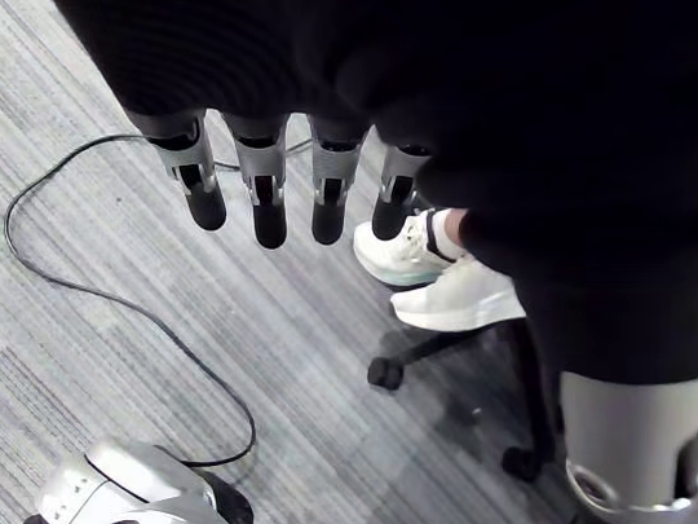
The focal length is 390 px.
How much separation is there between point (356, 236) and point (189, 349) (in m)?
0.353

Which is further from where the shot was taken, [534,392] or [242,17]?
[534,392]

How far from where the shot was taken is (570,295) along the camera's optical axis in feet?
0.231

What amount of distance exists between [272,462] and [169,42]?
63.2 cm

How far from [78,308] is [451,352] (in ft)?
2.088

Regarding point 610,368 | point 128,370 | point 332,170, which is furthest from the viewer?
point 128,370

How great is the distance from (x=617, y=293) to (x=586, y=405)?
36 mm

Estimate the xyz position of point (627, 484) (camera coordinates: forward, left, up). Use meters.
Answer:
(0.095, -0.070, -0.056)

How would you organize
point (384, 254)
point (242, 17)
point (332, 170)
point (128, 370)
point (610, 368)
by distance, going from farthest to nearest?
1. point (384, 254)
2. point (128, 370)
3. point (332, 170)
4. point (610, 368)
5. point (242, 17)

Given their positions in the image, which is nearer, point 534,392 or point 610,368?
point 610,368

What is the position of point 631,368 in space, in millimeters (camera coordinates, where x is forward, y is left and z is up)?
(77, -56, -21)

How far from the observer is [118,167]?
2.077 feet

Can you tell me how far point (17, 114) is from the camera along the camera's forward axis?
60.2 centimetres

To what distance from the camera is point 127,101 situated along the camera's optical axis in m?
0.068

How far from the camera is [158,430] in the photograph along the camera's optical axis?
1.787 feet

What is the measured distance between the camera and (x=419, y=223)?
68.3 centimetres

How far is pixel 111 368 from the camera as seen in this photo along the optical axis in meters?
0.553

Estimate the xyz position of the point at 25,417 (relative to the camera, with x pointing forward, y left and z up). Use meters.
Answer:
(0.505, 0.430, -0.206)

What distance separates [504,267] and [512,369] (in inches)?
32.64

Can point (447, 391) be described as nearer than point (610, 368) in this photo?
No

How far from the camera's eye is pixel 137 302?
58.4cm

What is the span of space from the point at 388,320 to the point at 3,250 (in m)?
0.600

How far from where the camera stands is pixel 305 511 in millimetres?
575
